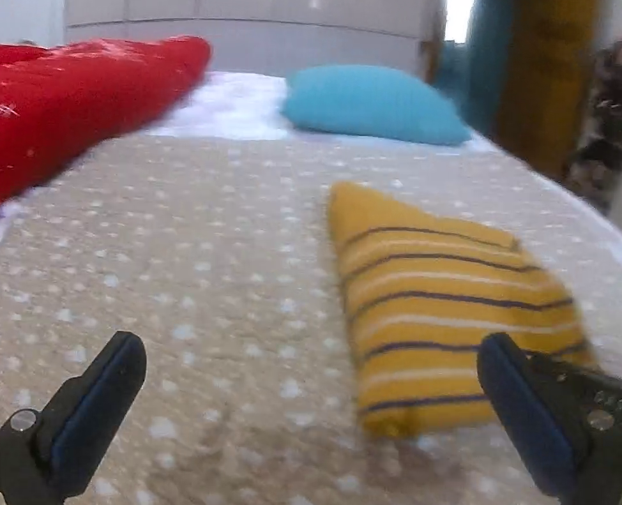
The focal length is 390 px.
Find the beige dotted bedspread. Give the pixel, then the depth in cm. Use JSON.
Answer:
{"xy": [202, 253], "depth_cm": 40.7}

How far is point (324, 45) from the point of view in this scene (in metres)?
1.971

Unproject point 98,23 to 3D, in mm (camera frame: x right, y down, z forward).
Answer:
(-1225, -1275, 1718)

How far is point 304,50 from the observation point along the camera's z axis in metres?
1.978

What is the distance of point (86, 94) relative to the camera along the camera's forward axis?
1.743ft

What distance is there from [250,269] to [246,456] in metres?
0.203

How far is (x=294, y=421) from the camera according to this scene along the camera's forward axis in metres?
0.257

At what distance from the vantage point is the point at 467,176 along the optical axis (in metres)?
0.667

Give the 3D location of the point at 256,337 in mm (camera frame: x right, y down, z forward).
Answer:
(-45, 71, 321)

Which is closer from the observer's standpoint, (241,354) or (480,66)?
(241,354)

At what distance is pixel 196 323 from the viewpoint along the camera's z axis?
0.325 m

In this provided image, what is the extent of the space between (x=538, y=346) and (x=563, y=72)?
9.188 feet

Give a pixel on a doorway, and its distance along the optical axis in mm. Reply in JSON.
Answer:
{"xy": [528, 48], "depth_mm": 2499}

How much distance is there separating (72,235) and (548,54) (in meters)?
3.129

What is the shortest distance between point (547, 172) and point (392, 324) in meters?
2.776

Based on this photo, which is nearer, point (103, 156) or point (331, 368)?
point (331, 368)

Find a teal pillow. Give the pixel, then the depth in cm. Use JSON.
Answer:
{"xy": [375, 106], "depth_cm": 79.7}

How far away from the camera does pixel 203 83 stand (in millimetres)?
1137

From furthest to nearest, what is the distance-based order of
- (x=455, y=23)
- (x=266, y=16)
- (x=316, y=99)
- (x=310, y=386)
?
(x=455, y=23) → (x=266, y=16) → (x=316, y=99) → (x=310, y=386)

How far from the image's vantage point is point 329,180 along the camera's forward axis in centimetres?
57.9
